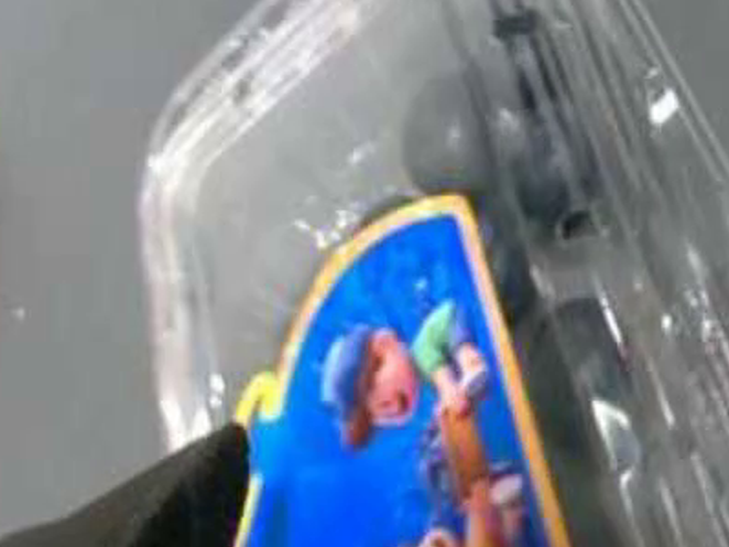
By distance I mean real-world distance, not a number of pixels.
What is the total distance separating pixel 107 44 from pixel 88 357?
8.9 centimetres

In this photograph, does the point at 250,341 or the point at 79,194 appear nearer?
the point at 250,341

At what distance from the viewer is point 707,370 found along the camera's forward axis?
0.154 meters

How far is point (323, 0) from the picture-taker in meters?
0.258

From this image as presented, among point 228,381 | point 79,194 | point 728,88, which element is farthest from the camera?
point 79,194

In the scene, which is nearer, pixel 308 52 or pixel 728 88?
pixel 728 88

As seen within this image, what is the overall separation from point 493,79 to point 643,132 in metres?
0.040

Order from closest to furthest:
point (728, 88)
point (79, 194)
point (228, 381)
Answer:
point (728, 88) → point (228, 381) → point (79, 194)

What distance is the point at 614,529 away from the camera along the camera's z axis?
0.496ft

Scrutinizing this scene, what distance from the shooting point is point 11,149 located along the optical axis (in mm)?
313

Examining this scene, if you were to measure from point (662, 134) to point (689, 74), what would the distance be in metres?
0.012

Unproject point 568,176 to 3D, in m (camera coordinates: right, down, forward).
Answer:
(0.043, -0.015, 0.185)

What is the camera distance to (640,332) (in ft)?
0.535

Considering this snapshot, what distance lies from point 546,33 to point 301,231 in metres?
0.070

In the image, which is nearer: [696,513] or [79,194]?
[696,513]

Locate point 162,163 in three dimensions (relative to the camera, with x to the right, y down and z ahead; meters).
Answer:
(-0.054, -0.022, 0.268)

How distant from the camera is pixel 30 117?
31.4 centimetres

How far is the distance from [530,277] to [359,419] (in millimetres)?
40

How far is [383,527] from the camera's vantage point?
16.0 cm

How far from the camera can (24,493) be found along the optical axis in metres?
0.247

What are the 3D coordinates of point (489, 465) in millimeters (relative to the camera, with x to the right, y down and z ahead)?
(22, 26, 155)

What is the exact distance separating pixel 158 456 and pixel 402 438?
0.085 m

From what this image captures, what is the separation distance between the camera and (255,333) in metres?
0.224
